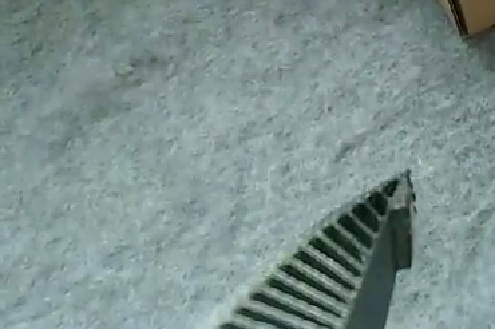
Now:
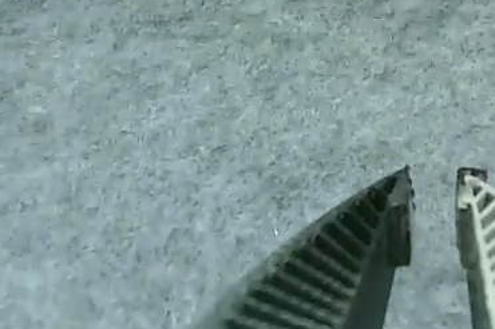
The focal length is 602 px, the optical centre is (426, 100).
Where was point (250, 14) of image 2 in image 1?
[75, 280]
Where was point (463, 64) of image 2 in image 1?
[256, 263]
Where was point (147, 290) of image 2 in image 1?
out of view
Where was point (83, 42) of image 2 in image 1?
out of view
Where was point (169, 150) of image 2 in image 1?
out of view
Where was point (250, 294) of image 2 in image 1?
on the gripper
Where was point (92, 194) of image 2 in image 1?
out of view
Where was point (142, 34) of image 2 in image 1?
out of view
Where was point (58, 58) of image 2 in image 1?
out of view
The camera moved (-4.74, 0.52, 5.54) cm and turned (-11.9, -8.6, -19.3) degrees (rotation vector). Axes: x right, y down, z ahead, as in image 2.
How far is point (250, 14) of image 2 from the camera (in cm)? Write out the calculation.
Same point in image 1: (75, 280)
Lens distortion: small
Corrected for the turn = (75, 280) rotated by (11.9, 8.6, 19.3) degrees = (176, 45)
Parallax in x = 176 - 250 = -74 px
Pixels from centre = 176 - 426 = -250 px
Depth = (focal length * move right - pixels from centre * move ahead) / parallax = (602 * (-4.74) - (-250) * 5.54) / (-74) = (-2853.48 - (-1385)) / (-74) = -1468.48 / (-74) = 19.8 cm
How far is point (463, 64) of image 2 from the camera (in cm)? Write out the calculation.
Same point in image 1: (256, 263)
Lens distortion: small
Corrected for the turn = (256, 263) rotated by (11.9, 8.6, 19.3) degrees = (331, 87)
Parallax in x = 331 - 463 = -132 px
Pixels from centre = 331 - 426 = -95 px
Depth = (focal length * move right - pixels from centre * move ahead) / parallax = (602 * (-4.74) - (-95) * 5.54) / (-132) = (-2853.48 - (-526.3)) / (-132) = -2327.18 / (-132) = 17.6 cm
